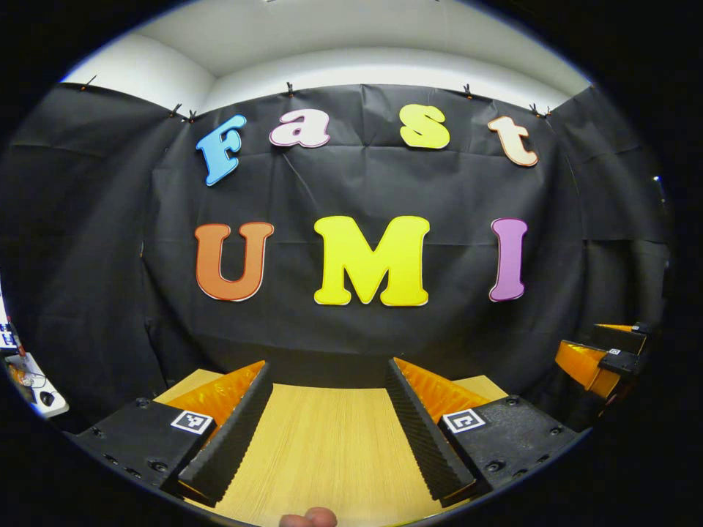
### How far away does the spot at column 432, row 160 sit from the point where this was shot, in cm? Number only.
50.5

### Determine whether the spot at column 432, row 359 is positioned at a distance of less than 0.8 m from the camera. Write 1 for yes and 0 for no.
1

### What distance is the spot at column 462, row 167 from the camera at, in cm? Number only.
51.4

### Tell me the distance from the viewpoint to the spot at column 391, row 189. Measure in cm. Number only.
49.6

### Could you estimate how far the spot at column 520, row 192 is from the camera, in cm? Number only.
49.1

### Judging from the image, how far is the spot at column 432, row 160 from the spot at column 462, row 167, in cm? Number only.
8.9

